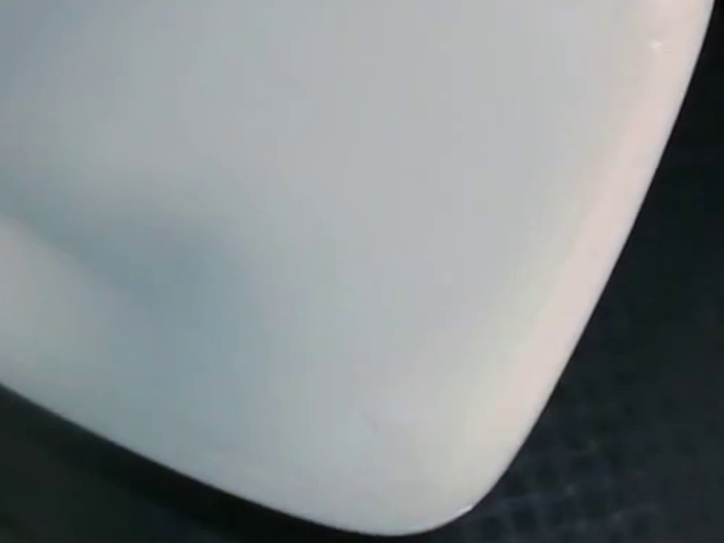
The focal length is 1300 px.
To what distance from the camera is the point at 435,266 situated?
15.33 inches

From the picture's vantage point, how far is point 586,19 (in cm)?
42.1

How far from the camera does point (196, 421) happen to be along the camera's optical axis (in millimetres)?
359

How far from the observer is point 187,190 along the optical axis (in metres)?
0.389

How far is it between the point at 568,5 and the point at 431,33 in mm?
45

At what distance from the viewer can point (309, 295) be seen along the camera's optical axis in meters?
0.382

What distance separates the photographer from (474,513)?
368 millimetres

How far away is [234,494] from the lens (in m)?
0.346

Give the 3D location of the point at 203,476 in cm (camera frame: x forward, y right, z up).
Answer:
(34.7, -4.3, -5.5)

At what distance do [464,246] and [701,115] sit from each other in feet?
0.307

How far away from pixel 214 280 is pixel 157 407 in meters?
0.044

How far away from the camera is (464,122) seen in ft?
1.336

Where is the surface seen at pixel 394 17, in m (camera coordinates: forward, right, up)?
(0.416, 0.010, 0.080)

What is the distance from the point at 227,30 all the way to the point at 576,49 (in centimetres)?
11.0
